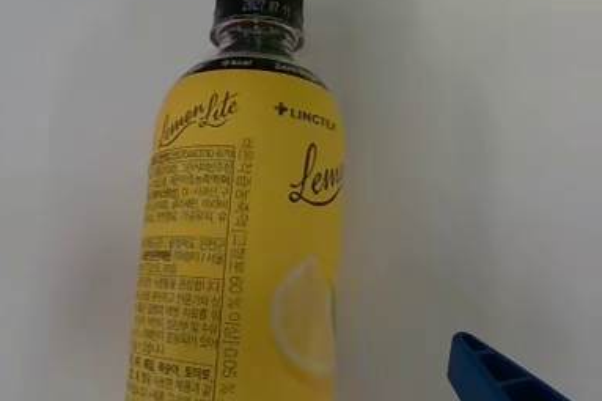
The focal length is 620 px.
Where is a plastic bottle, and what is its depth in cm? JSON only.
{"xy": [233, 365], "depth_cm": 16.3}
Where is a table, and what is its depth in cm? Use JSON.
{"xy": [21, 194], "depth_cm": 25.5}
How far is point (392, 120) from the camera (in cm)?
23.3
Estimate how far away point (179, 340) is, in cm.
16.8
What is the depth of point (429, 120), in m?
0.230
